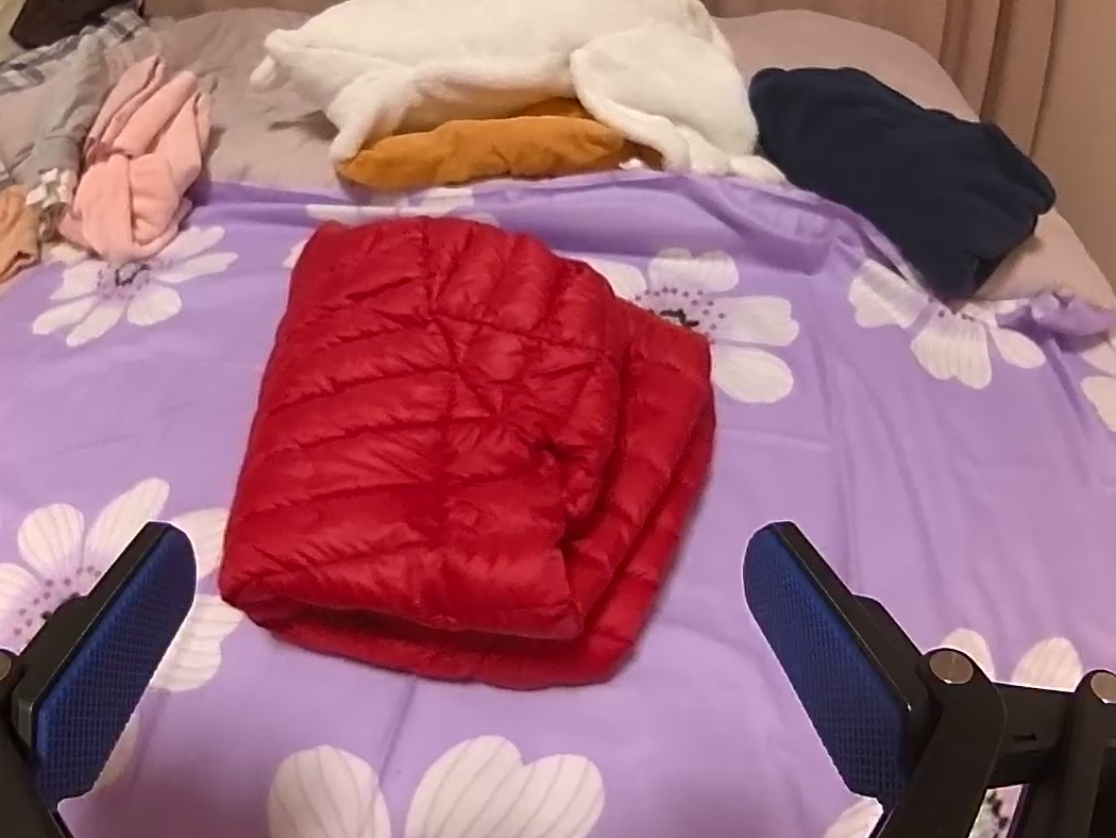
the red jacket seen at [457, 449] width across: 26 cm
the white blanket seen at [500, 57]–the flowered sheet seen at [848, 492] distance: 53 cm
